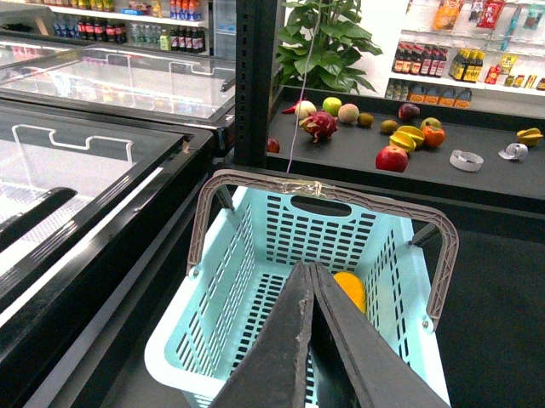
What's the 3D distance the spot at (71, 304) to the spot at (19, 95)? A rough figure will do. I'd say 84 centimetres.
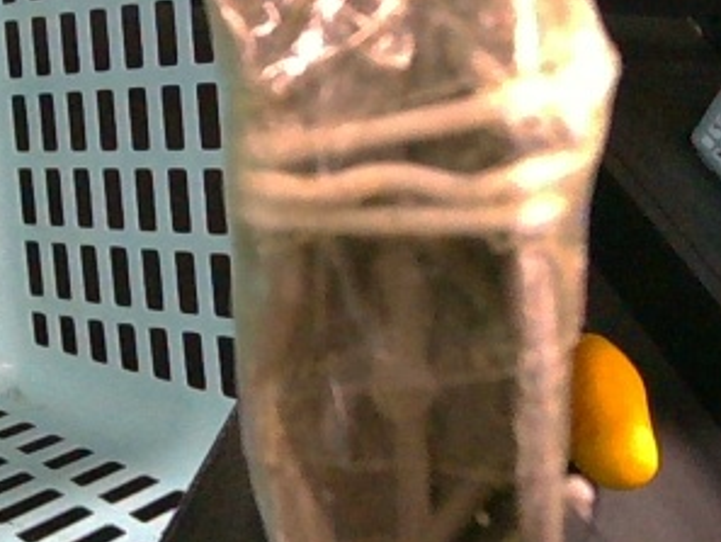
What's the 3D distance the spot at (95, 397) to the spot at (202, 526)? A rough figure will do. I'd say 27 centimetres.
